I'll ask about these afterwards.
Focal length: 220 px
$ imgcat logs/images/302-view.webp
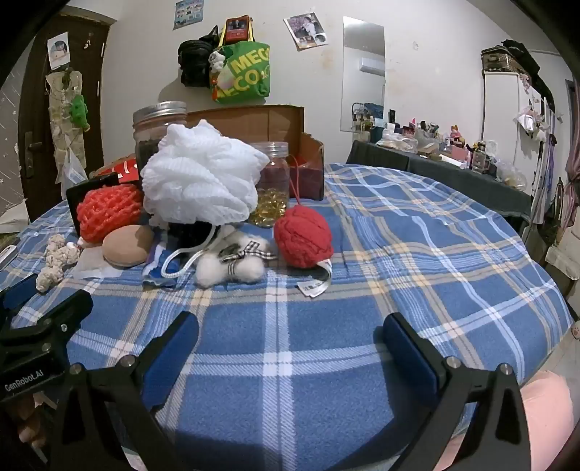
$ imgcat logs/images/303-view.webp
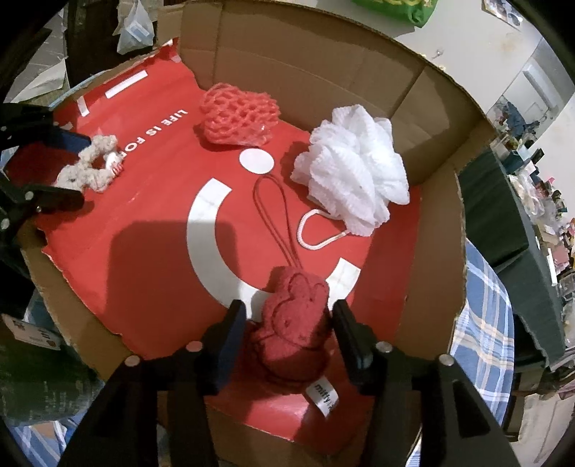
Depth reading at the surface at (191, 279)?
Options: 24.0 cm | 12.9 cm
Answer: 12.9 cm
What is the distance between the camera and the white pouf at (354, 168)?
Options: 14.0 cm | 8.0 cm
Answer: 14.0 cm
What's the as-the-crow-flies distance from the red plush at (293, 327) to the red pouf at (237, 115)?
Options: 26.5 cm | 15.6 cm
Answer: 15.6 cm
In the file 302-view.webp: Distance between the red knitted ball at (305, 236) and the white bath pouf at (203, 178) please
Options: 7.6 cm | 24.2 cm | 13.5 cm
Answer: 7.6 cm
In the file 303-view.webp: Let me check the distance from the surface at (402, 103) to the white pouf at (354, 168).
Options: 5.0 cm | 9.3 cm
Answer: 9.3 cm
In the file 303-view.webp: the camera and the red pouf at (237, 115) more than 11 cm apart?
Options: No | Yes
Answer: Yes
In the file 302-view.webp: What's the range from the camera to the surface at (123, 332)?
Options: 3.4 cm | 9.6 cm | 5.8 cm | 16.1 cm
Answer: 9.6 cm
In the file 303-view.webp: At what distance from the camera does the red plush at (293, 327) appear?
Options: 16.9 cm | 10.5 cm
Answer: 10.5 cm
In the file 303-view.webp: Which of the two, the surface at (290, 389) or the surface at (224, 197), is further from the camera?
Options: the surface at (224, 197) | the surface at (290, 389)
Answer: the surface at (224, 197)
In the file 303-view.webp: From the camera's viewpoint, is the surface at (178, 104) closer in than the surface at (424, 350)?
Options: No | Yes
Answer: No
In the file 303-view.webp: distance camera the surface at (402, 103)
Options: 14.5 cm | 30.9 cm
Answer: 14.5 cm
